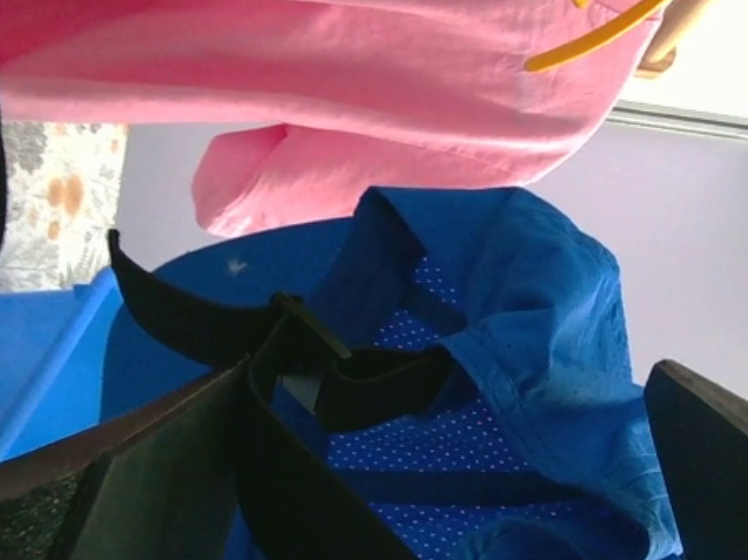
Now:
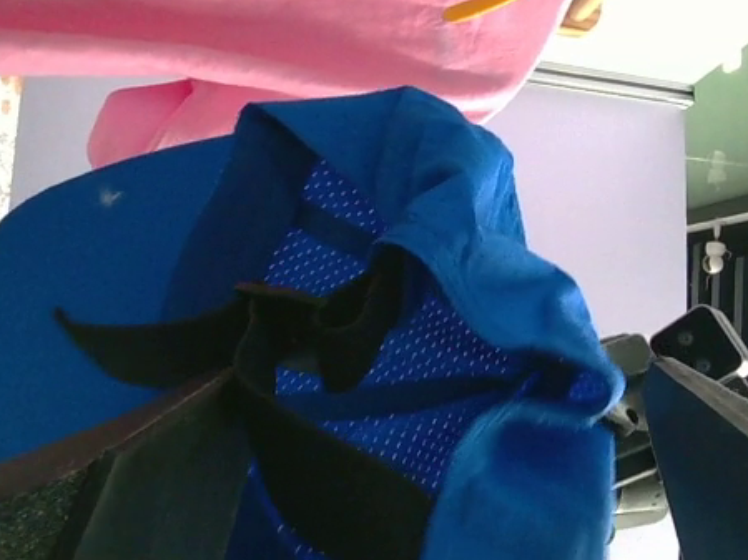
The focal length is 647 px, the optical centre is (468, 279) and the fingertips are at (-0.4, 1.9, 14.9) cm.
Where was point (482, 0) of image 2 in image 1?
[562, 51]
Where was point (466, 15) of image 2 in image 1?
[546, 66]
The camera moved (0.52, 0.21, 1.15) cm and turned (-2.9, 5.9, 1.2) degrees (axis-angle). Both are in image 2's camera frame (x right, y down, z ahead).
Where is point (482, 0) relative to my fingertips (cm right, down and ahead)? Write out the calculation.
Same point in image 1: (562, 51)
Lens distortion: small
Without the rotation = (562, 51) rotated by (2.9, -5.9, -1.2) degrees = (491, 15)
Shift in y = 15 - 0 = 15 px
Pixels from centre = 15 - 279 = -264 px
Depth = (focal length · move down - pixels from centre · move ahead) / shift = (647 · 0.21 - (-264) · 1.15) / 15 = (135.87 - (-303.6)) / 15 = 439.47 / 15 = 29.3 cm
Right of the camera = (x - centre x) · depth / focal length = (482 - 468) · 29.3 / 647 = 0.6 cm
Down from the camera = (y - centre y) · depth / focal length = (0 - 279) · 29.3 / 647 = -12.6 cm
From the fingertips = (right, down, depth) - fingertips = (0.6, -12.6, 29.3) - (-0.4, 1.9, 14.9) = (1.0, -14.5, 14.4) cm
Is that point where the fingertips would close? no
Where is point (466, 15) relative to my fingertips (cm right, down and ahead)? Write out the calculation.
Same point in image 1: (546, 66)
Lens distortion: small
Without the rotation = (546, 66) rotated by (2.9, -5.9, -1.2) degrees = (475, 30)
Shift in y = 30 - 15 = 15 px
Pixels from centre = 30 - 279 = -249 px
Depth = (focal length · move down - pixels from centre · move ahead) / shift = (647 · 0.21 - (-249) · 1.15) / 15 = (135.87 - (-286.35)) / 15 = 422.22 / 15 = 28.1 cm
Right of the camera = (x - centre x) · depth / focal length = (466 - 468) · 28.1 / 647 = -0.1 cm
Down from the camera = (y - centre y) · depth / focal length = (15 - 279) · 28.1 / 647 = -11.5 cm
From the fingertips = (right, down, depth) - fingertips = (-0.1, -11.5, 28.1) - (-0.4, 1.9, 14.9) = (0.3, -13.4, 13.2) cm
Is that point where the fingertips would close? no
